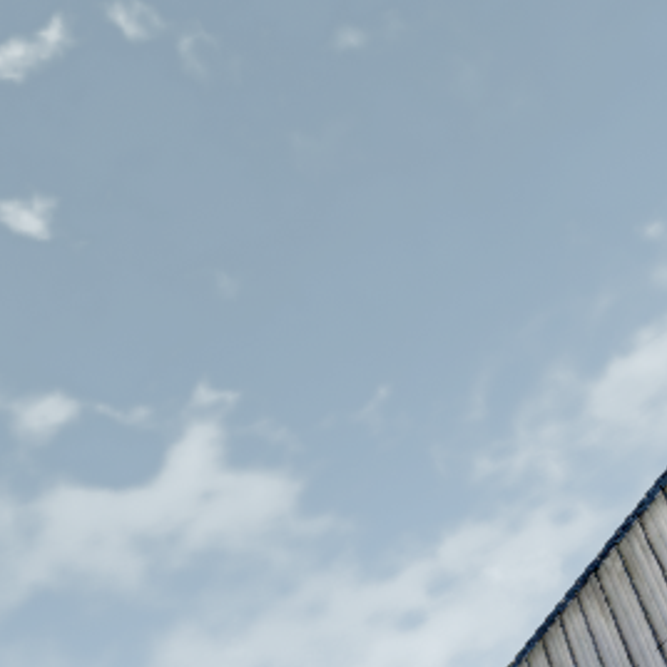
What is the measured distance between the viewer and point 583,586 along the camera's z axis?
85.7ft

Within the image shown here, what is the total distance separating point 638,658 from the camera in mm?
23210

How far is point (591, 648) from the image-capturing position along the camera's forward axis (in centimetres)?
2550

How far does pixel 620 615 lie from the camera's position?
2414 cm

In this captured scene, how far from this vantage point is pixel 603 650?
81.5 ft
